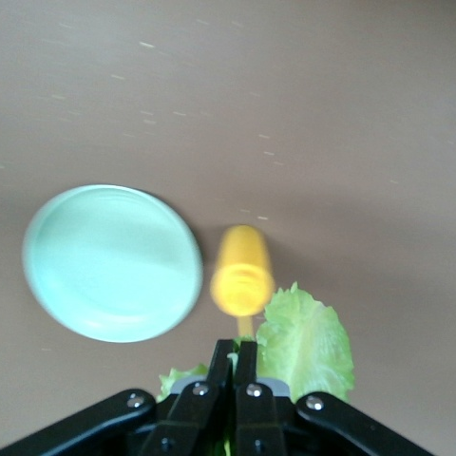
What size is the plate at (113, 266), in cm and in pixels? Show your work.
Actual size ≈ 20.3 cm
Opposite edges: (24, 264), (201, 264)
Size in pixels = 201 − 24 = 177 px
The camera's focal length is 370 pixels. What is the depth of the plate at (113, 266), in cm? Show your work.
Distance = focal length × actual size ÷ size in pixels = 370 × 20.3 ÷ 177 = 42.4 cm
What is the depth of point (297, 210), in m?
0.444
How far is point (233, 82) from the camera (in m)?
0.398
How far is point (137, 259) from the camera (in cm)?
44.7
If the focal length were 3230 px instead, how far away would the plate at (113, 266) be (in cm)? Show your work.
Distance = focal length × actual size ÷ size in pixels = 3230 × 20.3 ÷ 177 = 370.4 cm
